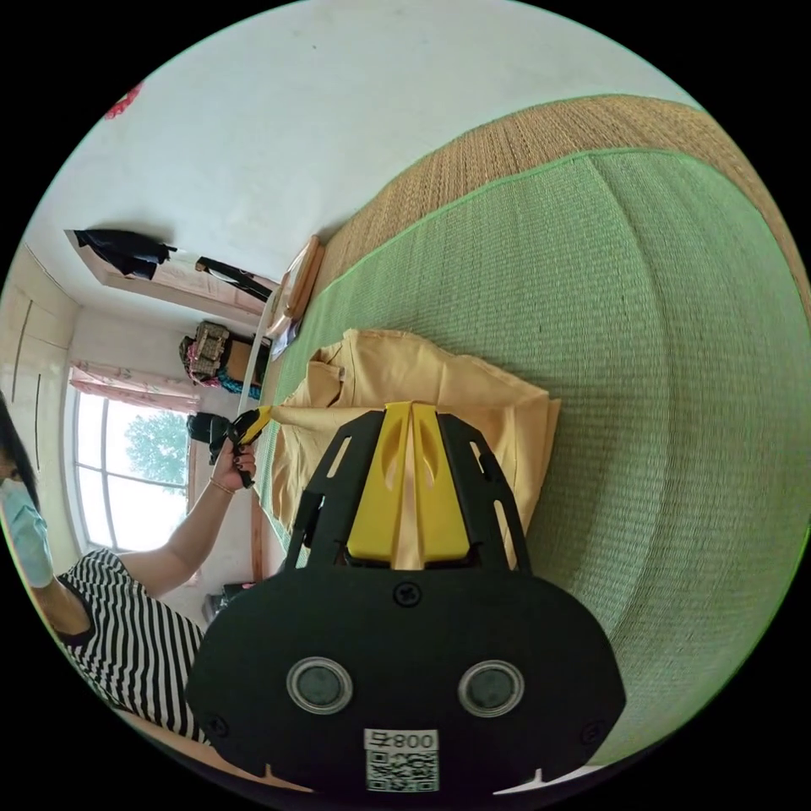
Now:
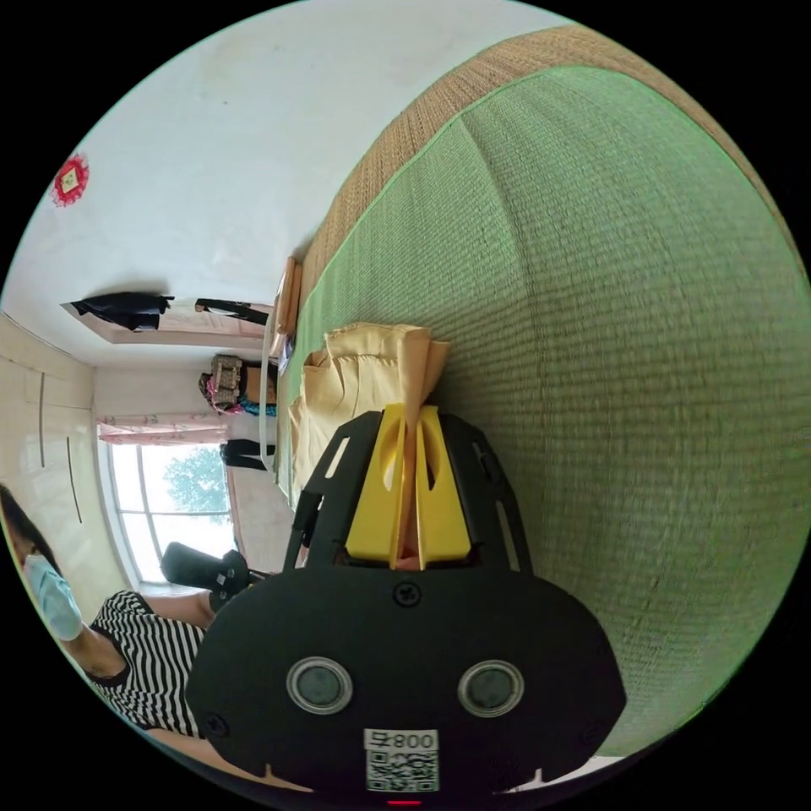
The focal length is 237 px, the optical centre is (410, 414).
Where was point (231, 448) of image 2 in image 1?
[200, 421]
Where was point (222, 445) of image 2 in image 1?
[191, 416]
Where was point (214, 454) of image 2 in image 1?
[179, 421]
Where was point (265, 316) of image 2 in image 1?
[268, 292]
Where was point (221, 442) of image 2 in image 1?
[190, 412]
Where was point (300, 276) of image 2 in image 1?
[320, 259]
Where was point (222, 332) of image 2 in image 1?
[216, 298]
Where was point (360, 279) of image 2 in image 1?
[421, 284]
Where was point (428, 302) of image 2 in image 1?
[537, 350]
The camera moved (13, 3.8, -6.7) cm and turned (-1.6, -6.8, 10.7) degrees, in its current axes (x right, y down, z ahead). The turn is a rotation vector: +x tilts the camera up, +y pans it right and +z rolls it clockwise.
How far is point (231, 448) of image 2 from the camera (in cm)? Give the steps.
Same point in image 1: (200, 421)
Lens distortion: too large to triangulate
Depth ≈ 324.9 cm
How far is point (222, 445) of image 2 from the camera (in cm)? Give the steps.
Same point in image 1: (191, 416)
Lens distortion: too large to triangulate
Depth ≈ 321.6 cm
